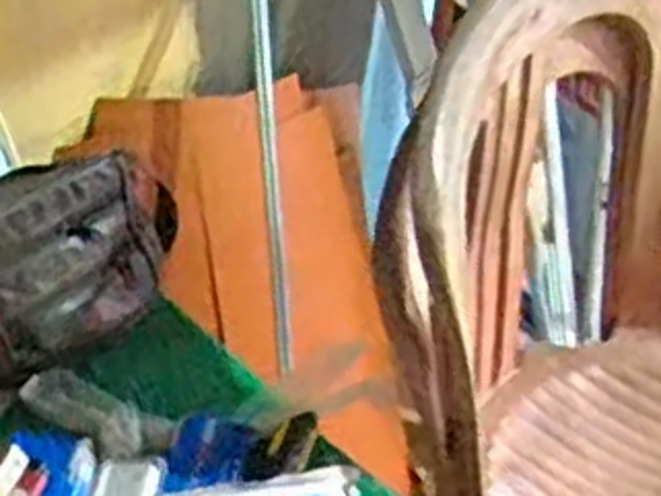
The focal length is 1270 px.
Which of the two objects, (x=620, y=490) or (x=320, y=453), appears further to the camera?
(x=620, y=490)

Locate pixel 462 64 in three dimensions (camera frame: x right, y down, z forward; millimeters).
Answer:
(92, -129, 904)

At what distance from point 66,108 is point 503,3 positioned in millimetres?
477

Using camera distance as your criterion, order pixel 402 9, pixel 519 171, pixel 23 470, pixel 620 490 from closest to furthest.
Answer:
pixel 23 470, pixel 519 171, pixel 620 490, pixel 402 9

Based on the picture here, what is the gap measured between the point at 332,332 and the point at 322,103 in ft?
0.887

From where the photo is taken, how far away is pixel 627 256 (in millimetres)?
1265

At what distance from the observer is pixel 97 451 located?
892 millimetres

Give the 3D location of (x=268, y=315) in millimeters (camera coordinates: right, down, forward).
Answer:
(-66, 73, 1348)

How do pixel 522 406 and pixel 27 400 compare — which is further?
pixel 522 406

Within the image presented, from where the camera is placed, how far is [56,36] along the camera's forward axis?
3.763ft

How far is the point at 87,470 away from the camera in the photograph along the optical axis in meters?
0.877

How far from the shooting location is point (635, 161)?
119.5 cm

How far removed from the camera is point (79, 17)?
3.806 ft

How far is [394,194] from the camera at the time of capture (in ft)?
2.942

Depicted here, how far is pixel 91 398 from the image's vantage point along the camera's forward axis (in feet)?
3.037

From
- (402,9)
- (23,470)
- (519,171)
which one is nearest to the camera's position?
(23,470)

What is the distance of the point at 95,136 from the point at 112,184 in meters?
0.314

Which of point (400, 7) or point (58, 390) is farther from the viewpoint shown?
point (400, 7)

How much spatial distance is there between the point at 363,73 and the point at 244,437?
2.226ft

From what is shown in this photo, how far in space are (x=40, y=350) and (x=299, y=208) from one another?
593 millimetres

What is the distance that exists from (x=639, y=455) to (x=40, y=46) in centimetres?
67.0

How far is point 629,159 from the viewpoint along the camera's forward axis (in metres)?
1.196

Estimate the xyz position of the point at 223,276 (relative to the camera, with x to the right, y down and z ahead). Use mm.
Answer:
(-114, 31, 1344)
